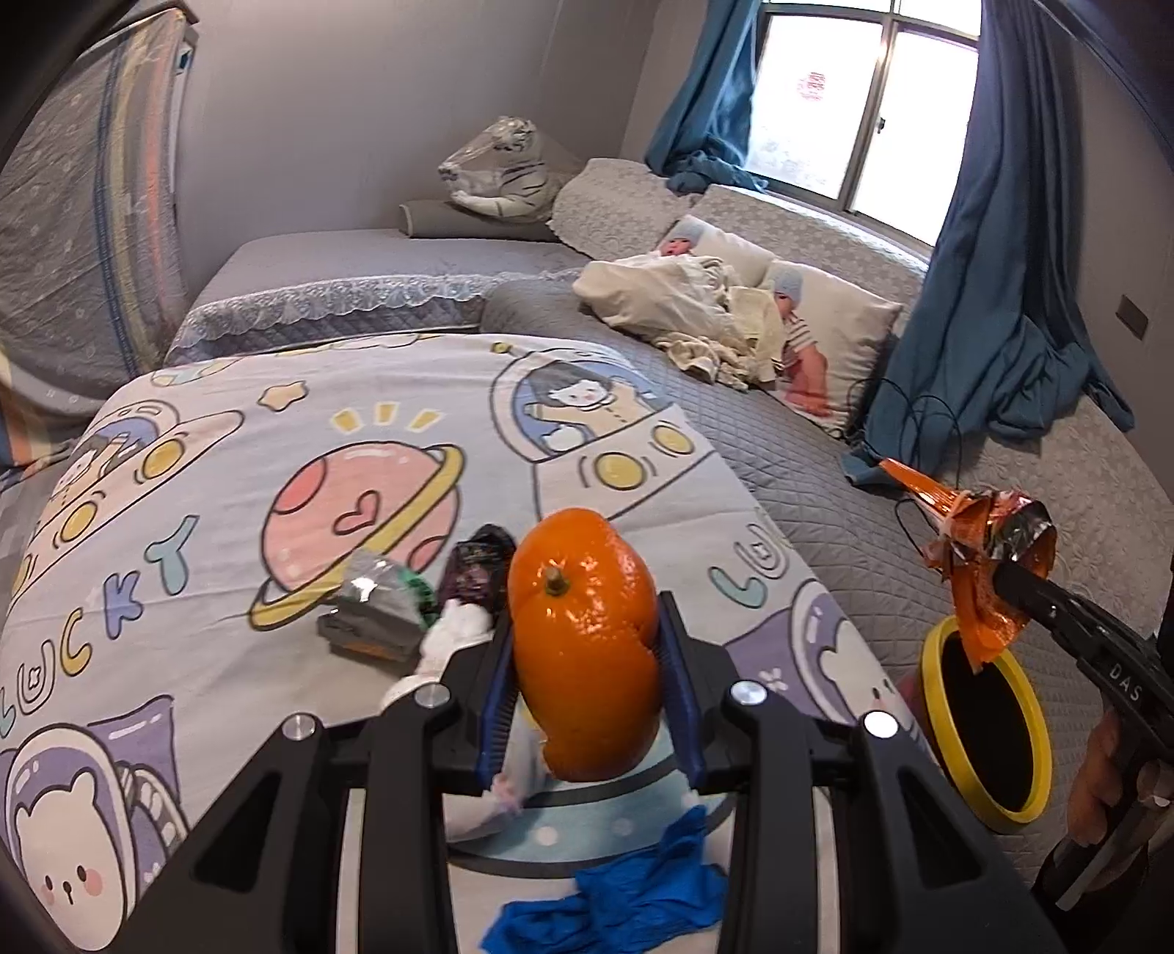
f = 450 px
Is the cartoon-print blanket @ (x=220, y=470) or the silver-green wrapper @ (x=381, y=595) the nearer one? silver-green wrapper
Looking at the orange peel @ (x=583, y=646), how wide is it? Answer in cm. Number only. 3.3
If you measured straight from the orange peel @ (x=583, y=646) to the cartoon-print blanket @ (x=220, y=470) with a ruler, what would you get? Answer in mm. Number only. 360
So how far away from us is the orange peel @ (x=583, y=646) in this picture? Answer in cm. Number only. 9.0
